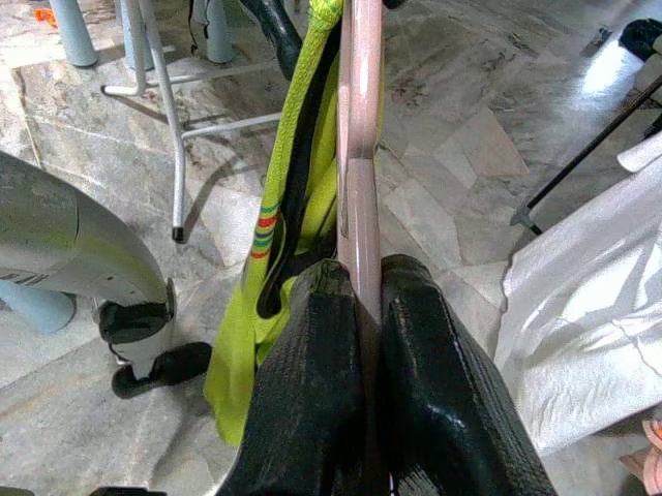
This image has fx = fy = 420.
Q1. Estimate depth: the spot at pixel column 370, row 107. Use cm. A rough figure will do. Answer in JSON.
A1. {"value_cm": 8}

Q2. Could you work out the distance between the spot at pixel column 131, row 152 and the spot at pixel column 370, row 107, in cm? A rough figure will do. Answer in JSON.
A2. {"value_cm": 118}

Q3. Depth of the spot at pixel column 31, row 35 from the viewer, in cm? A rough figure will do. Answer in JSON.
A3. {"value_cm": 127}

